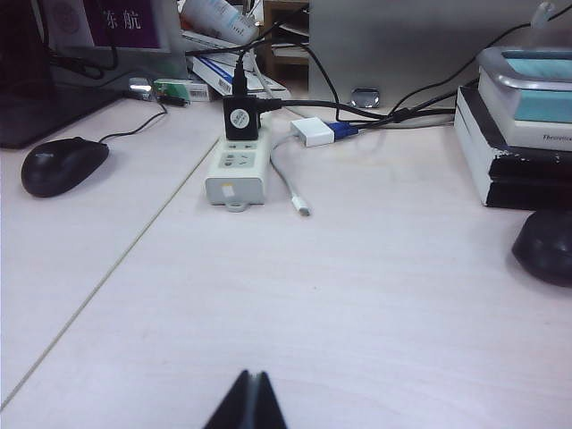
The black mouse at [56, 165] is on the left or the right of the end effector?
left
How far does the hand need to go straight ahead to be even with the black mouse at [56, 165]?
16.9 centimetres
